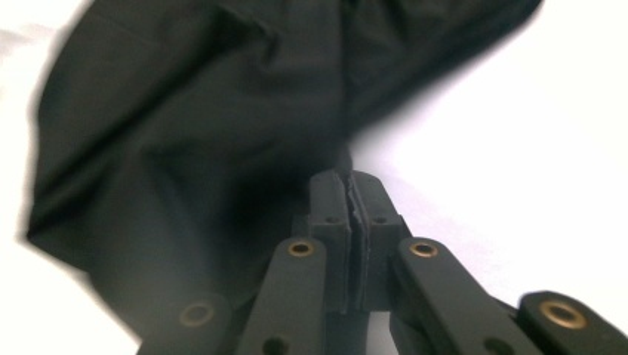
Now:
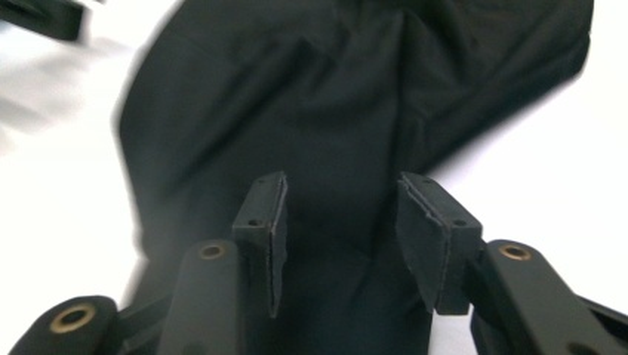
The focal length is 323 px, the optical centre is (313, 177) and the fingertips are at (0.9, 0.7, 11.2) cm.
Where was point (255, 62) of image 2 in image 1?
[182, 38]
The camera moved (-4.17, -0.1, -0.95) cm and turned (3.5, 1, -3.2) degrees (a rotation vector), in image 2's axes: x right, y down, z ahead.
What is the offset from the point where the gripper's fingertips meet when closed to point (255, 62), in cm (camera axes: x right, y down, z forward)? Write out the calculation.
Match in image 1: (182, 38)
Lens distortion: small
Without the rotation = (182, 38) rotated by (-3.5, -1, 3.2) degrees = (186, 53)
Parallax in x = 186 - 255 = -69 px
Pixels from centre = 186 - 313 = -127 px
Depth = (focal length * move right - pixels from centre * move ahead) / parallax = (323 * (-4.17) - (-127) * (-0.95)) / (-69) = (-1346.91 - 120.65) / (-69) = -1467.56 / (-69) = 21.3 cm
Right of the camera = (x - centre x) * depth / focal length = (255 - 313) * 21.3 / 323 = -3.8 cm
Down from the camera = (y - centre y) * depth / focal length = (62 - 177) * 21.3 / 323 = -7.6 cm
Offset = (right, down, depth) - fingertips = (-3.8, -7.6, 21.3) - (0.9, 0.7, 11.2) = (-4.7, -8.3, 10.1) cm
Between the fingers? no
